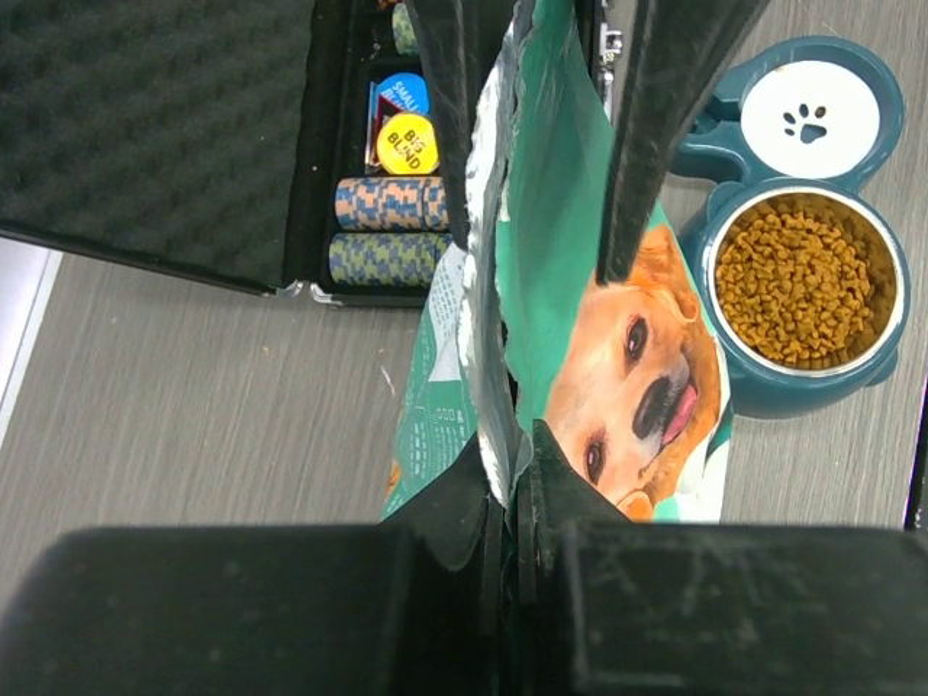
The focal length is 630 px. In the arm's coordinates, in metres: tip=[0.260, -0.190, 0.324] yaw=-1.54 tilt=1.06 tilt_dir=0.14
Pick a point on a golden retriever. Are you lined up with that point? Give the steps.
Golden retriever: at (631, 413)
Spot straight below the gripper: (601, 451)
Offset right in the image ~ 0.028 m
Offset up in the image ~ 0.007 m
Image right, in the arm's axes = (cos(yaw), sin(yaw)) = (cos(-1.54), sin(-1.54)) = (0.031, -1.000)
Image up, in the arm's axes = (-sin(yaw), cos(yaw)) = (1.000, 0.031)
Move = offset right * image right + offset up * image up = 0.028 * (0.031, -1.000) + 0.007 * (1.000, 0.031) = (0.008, -0.028) m
Target = tip + move = (0.260, -0.190) + (0.008, -0.028) = (0.268, -0.218) m
Length of the move = sqrt(0.008**2 + (-0.028)**2) = 0.029 m
Lined up (within 0.02 m)? 0.029 >= 0.02, so no
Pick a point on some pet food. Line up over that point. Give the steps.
Pet food: at (792, 283)
Spot straight below the gripper: (601, 451)
Offset right in the image ~ 0.123 m
Offset up in the image ~ 0.099 m
Image right, in the arm's axes = (cos(yaw), sin(yaw)) = (cos(-1.54), sin(-1.54)) = (0.031, -1.000)
Image up, in the arm's axes = (-sin(yaw), cos(yaw)) = (1.000, 0.031)
Move = offset right * image right + offset up * image up = 0.123 * (0.031, -1.000) + 0.099 * (1.000, 0.031) = (0.103, -0.120) m
Target = tip + move = (0.260, -0.190) + (0.103, -0.120) = (0.363, -0.310) m
Length of the move = sqrt(0.103**2 + (-0.120)**2) = 0.158 m
Lined up before moving (within 0.02 m)? 0.158 >= 0.02, so no
